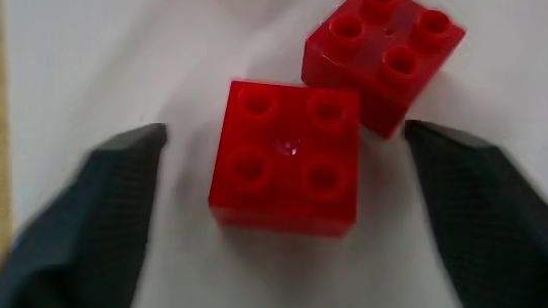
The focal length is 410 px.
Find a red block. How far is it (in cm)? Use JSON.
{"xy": [286, 164], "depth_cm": 8.7}
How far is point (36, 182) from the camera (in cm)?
10.5
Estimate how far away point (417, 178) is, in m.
0.099
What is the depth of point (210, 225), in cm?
9.9
